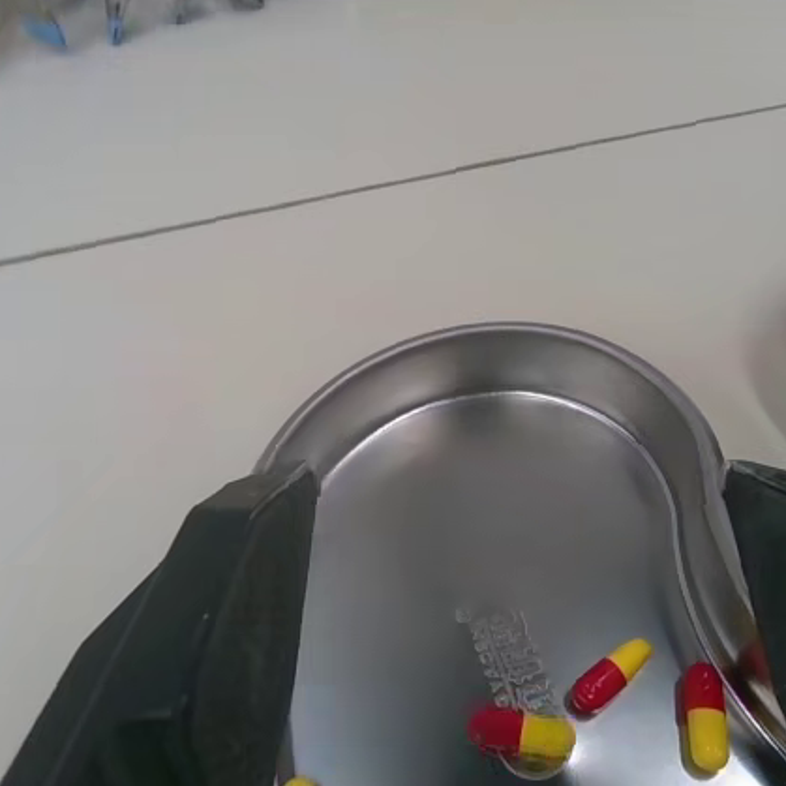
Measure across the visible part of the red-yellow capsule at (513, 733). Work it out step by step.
Real size ≈ 2.1 cm
Opposite edges: (470, 725), (573, 745)
Size in the image = √((573 − 470)² + (745 − 725)²) = 105 px
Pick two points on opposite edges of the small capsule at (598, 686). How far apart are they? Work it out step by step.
Real size ≈ 2.1 cm
Opposite edges: (573, 712), (645, 640)
Size in the image = √((645 − 573)² + (712 − 640)²) = 102 px
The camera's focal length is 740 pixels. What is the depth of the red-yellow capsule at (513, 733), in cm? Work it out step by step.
Depth = focal length × real size ÷ size in the image = 740 × 2.1 ÷ 105 = 14.8 cm
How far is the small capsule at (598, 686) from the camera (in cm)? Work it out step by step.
Depth = focal length × real size ÷ size in the image = 740 × 2.1 ÷ 102 = 15.2 cm
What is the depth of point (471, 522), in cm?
18.1
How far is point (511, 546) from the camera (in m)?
0.175
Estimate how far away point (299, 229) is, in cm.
28.3
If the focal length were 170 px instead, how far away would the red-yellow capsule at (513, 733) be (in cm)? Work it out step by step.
Depth = focal length × real size ÷ size in the image = 170 × 2.1 ÷ 105 = 3.4 cm
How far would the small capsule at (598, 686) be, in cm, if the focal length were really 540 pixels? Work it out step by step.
Depth = focal length × real size ÷ size in the image = 540 × 2.1 ÷ 102 = 11.1 cm
